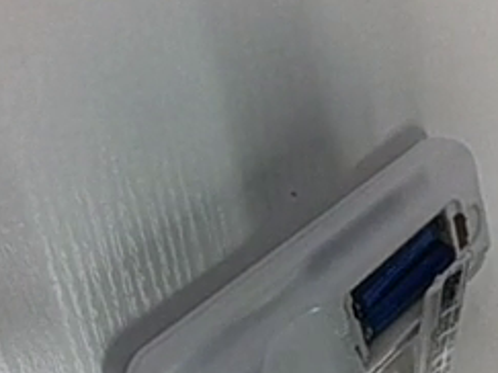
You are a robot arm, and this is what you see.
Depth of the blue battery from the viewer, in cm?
19.1
